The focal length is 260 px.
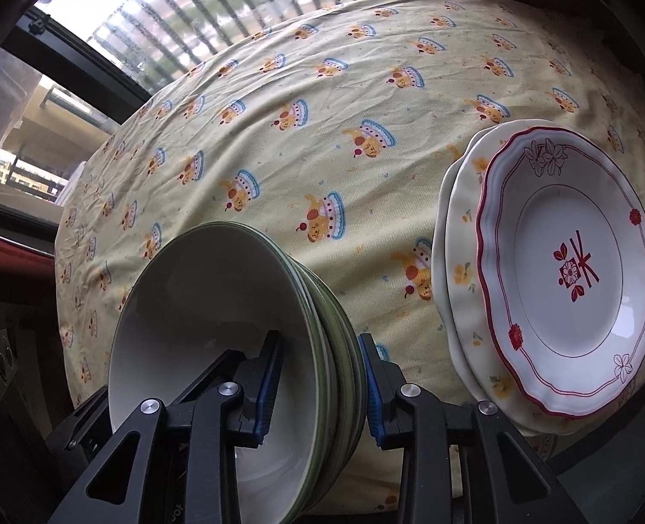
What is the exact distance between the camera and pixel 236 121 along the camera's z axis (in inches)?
9.31

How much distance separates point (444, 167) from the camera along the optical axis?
170 mm

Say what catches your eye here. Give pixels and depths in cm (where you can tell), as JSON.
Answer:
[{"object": "tablecloth", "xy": [321, 153], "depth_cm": 20.1}, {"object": "stacked plates", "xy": [568, 272]}]

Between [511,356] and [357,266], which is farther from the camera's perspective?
[357,266]

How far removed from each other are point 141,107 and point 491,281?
545mm

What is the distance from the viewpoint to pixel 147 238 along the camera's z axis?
9.43 inches

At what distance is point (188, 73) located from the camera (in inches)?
11.98

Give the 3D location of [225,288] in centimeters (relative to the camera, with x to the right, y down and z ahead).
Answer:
(-5.0, 1.3, 12.9)

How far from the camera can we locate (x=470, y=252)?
4.58 inches

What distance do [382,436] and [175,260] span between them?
11.6 cm

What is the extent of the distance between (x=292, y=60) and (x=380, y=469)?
0.405 metres

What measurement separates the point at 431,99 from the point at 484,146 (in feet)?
0.308

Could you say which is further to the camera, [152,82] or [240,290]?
[152,82]

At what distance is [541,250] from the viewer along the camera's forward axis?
0.119 metres

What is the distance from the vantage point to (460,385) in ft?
0.458

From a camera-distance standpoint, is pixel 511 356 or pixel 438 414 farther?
pixel 511 356

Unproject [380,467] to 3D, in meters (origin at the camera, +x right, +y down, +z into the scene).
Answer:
(0.042, 0.145, 0.140)

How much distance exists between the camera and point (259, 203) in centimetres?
20.7
